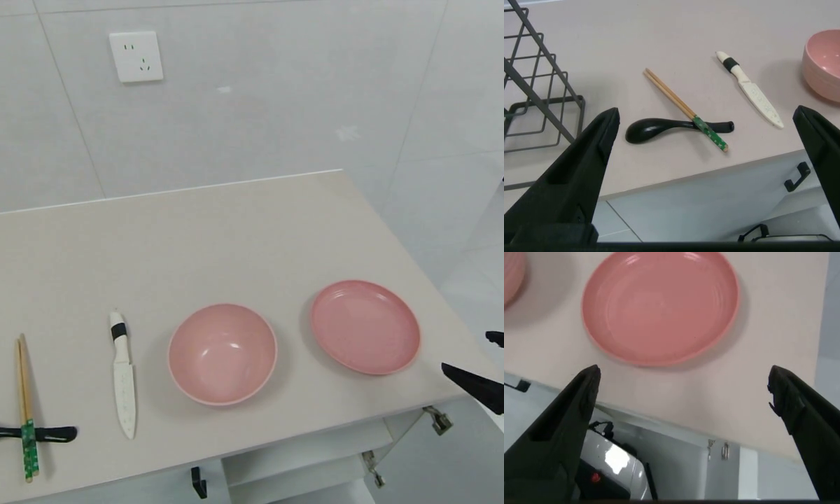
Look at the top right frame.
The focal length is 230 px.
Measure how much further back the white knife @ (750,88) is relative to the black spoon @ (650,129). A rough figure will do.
0.06 metres
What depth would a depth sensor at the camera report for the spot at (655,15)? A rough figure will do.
0.61 metres
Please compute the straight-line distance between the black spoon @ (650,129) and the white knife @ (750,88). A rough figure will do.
0.19 metres
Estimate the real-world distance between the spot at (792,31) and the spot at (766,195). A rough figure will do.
0.39 metres
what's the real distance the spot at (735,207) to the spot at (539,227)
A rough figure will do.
0.54 metres
